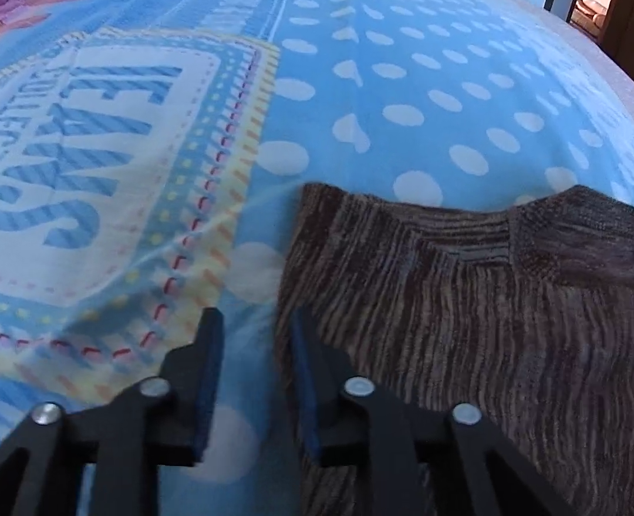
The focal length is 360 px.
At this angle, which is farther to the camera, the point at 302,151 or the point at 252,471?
the point at 302,151

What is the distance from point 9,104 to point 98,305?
225 millimetres

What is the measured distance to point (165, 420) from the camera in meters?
0.069

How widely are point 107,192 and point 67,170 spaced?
38mm

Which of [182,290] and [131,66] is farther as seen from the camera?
[131,66]

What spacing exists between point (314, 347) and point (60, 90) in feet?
0.899

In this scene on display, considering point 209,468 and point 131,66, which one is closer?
point 209,468

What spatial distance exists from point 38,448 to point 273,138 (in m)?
0.189

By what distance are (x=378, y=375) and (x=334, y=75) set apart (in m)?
0.221

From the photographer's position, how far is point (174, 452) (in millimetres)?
63

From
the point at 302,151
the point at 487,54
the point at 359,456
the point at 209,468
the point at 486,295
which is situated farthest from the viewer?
the point at 487,54

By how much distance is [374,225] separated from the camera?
17.2 cm

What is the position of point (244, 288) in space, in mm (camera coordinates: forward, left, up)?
(146, 30, -13)

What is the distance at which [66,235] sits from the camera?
14.3 centimetres

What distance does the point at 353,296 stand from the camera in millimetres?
149

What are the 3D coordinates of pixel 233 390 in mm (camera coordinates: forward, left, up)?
(122, 29, -49)

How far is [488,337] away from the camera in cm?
14.8

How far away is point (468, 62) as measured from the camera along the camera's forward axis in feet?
1.065

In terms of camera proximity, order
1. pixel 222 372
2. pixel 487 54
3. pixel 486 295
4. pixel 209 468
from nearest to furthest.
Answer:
pixel 209 468 → pixel 222 372 → pixel 486 295 → pixel 487 54

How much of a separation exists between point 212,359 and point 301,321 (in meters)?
0.029

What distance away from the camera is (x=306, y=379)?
85 millimetres

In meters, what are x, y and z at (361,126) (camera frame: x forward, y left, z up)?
(0.223, -0.031, 0.085)

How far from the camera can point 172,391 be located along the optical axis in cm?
7.3
